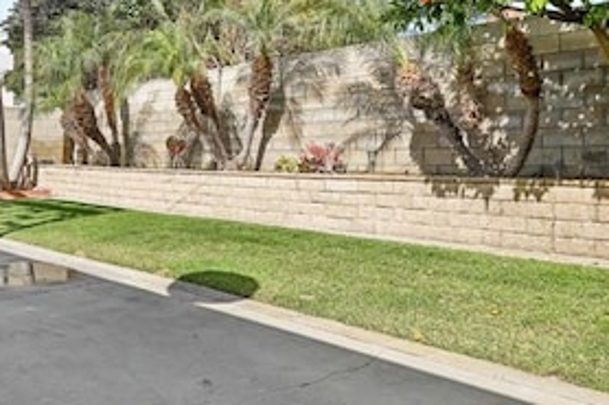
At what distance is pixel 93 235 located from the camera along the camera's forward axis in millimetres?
10696

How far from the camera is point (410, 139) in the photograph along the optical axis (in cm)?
1167

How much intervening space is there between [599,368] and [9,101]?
20.1m

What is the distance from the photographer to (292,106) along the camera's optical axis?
1330 cm

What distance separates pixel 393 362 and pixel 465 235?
496 centimetres

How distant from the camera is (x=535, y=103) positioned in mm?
9849

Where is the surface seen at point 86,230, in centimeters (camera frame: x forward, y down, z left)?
(1120, 47, 365)

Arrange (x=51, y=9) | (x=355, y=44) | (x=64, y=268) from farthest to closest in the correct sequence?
(x=51, y=9) > (x=355, y=44) > (x=64, y=268)

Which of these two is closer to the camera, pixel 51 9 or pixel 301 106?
pixel 301 106

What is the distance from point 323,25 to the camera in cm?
1243

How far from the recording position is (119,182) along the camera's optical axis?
15.6 m

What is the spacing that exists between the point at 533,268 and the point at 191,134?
887 cm

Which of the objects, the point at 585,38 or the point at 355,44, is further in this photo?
the point at 355,44

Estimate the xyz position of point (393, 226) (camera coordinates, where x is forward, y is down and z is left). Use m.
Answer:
(10.69, 0.32, -1.23)

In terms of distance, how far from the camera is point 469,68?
34.8ft

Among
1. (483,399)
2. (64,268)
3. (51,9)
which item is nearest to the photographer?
(483,399)

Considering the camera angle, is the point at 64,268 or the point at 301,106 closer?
the point at 64,268

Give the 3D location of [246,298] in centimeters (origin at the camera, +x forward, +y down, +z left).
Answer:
(693, 93, 61)

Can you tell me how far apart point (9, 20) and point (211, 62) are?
71.4ft

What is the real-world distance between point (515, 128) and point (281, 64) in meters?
4.69

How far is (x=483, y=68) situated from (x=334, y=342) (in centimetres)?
636

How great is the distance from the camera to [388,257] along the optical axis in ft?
29.6

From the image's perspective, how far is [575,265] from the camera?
332 inches
